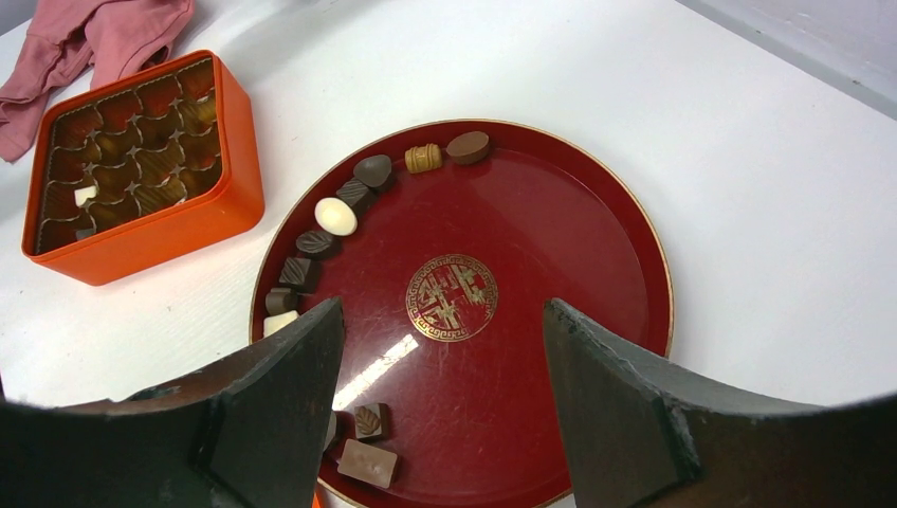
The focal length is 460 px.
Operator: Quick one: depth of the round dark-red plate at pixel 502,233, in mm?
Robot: Approximately 361 mm.
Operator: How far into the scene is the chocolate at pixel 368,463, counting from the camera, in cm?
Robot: Approximately 29.1 cm.
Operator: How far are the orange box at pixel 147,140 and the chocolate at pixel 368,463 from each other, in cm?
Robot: Approximately 36.5 cm.
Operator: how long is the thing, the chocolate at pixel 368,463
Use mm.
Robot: Approximately 37 mm.
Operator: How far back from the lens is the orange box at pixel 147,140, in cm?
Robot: Approximately 43.1 cm.
